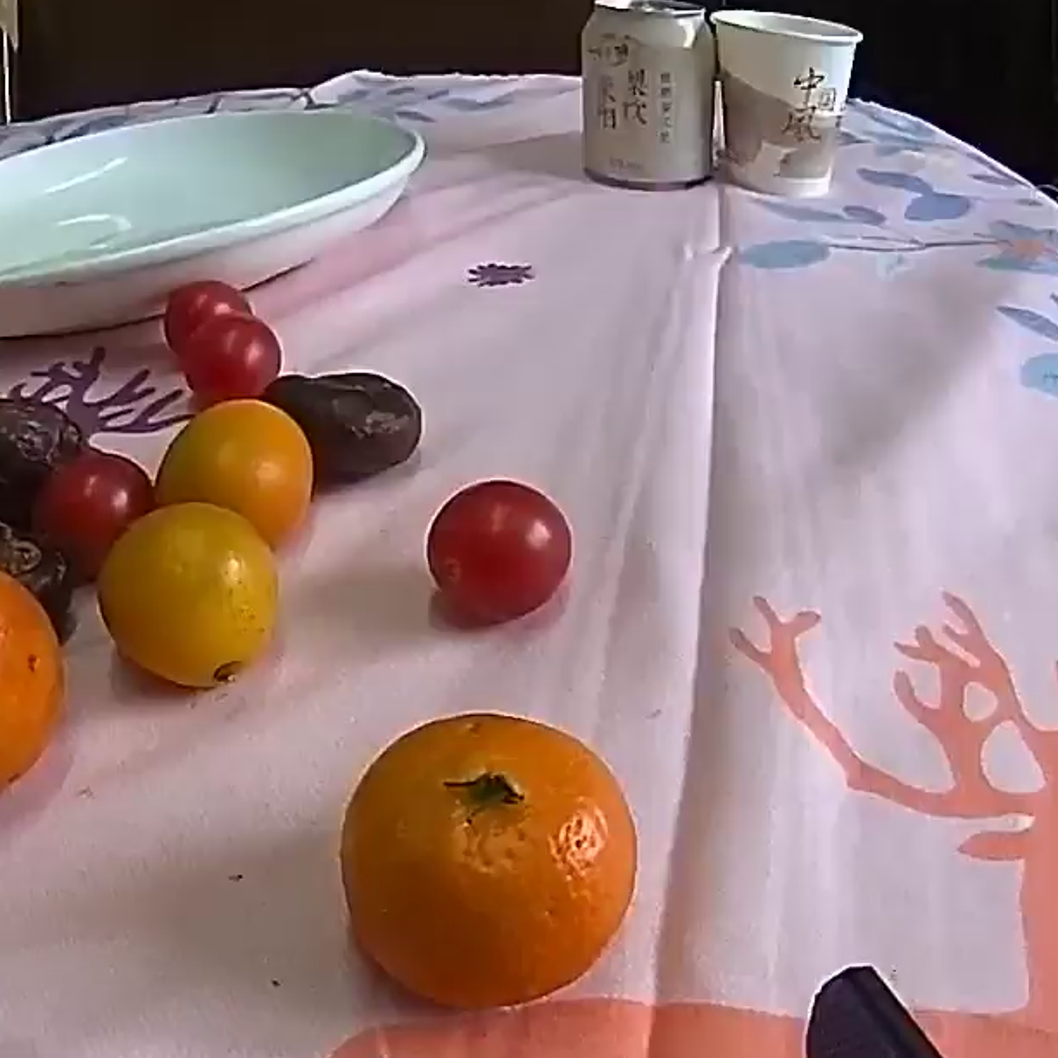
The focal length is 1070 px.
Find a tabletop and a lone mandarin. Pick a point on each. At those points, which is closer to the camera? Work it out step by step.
Tabletop: at (900, 546), depth ~ 23.3 cm
Lone mandarin: at (489, 860), depth ~ 14.0 cm
Depths: 14.0 < 23.3
Closer: lone mandarin
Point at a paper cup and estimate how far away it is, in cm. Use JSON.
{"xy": [787, 100], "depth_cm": 40.6}
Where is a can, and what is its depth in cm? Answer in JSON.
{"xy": [649, 92], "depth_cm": 42.3}
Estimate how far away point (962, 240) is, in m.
0.373
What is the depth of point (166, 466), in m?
0.241
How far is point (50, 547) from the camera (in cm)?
23.4
